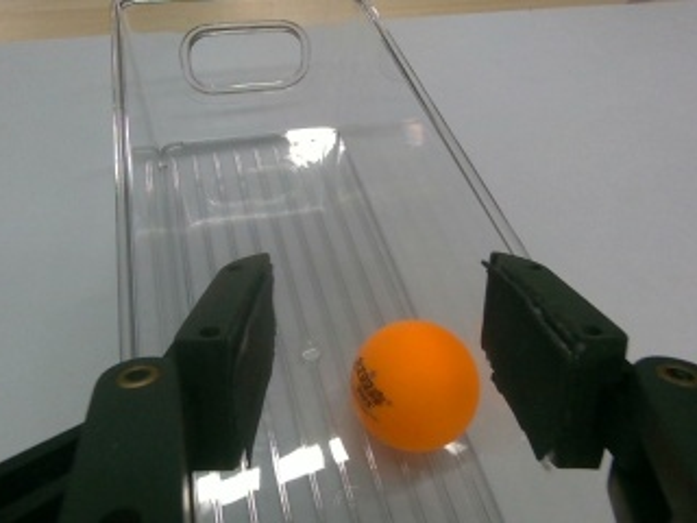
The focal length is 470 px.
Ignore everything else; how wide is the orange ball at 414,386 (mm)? 39 mm
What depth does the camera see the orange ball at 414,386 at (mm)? 139 mm
